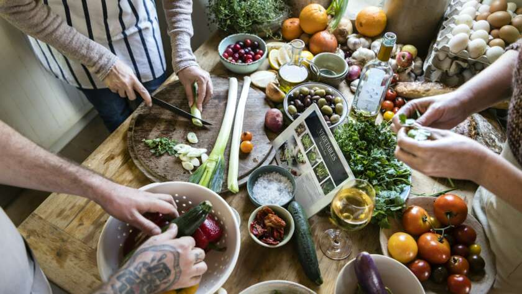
the leafy herb bunch seen at 376,164 camera distance = 980 mm
camera-to-bowl of olives seen at 319,97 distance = 1133 mm
foreground pick, the cucumber seen at 305,243 vs the leek seen at 237,138 = the cucumber
distance from camera to the glass of white wine = 854 mm
farther target (pixel 440,140, the glass bottle seen at 374,81) = the glass bottle seen at 374,81
